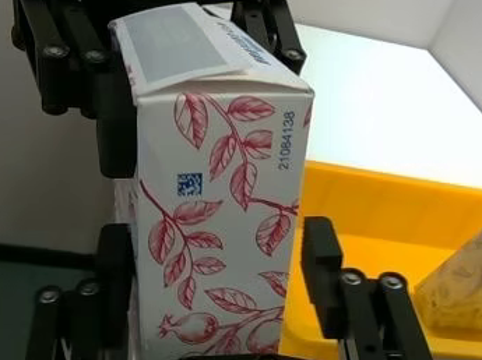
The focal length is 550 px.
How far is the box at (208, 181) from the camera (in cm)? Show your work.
Real size ≈ 3.8 cm
Opposite edges: (133, 187), (302, 175)
Size in the image = √((302 - 133)² + (187 - 175)²) = 169 px
Depth = focal length × real size / size in the image = 550 × 3.8 / 169 = 12.4 cm
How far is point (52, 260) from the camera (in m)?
1.212
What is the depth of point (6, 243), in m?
1.185
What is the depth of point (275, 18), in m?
0.171
